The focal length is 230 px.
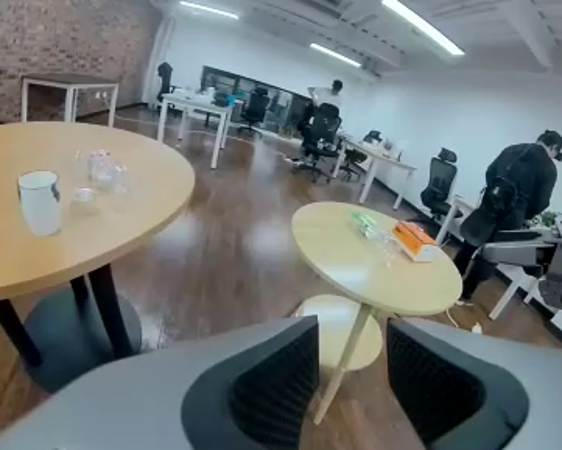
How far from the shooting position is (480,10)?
1369 mm

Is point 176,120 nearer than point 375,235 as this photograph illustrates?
No

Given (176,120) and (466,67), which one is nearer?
(466,67)

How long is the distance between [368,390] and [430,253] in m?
0.77

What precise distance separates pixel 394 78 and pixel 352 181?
2657 millimetres

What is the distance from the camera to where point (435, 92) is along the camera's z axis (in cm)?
306.8

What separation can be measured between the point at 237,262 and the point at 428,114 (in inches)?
153.45

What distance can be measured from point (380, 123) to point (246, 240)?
14.538ft

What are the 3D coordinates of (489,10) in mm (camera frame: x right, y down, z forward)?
(2140, -2430, 1275)

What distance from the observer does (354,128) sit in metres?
5.56

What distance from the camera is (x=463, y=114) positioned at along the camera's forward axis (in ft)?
8.35

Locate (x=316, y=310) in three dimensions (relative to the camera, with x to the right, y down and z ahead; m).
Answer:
(0.142, 0.375, 1.009)

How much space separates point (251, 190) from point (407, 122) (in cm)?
332.2

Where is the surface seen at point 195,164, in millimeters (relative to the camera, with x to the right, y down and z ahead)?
(-1090, -729, 2964)

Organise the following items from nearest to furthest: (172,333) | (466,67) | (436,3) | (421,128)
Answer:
(172,333) → (436,3) → (466,67) → (421,128)

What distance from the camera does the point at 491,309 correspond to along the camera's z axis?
1.52 m

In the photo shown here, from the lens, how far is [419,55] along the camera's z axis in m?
3.39

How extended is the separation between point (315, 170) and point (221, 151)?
153.4 cm

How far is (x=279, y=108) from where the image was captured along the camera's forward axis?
5462 millimetres

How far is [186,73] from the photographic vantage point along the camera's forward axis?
4.95 meters

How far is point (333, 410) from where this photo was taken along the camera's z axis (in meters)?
0.87

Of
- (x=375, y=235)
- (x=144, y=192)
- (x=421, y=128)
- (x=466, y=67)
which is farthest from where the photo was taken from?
(x=421, y=128)

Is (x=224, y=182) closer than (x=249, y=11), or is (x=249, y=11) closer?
(x=224, y=182)
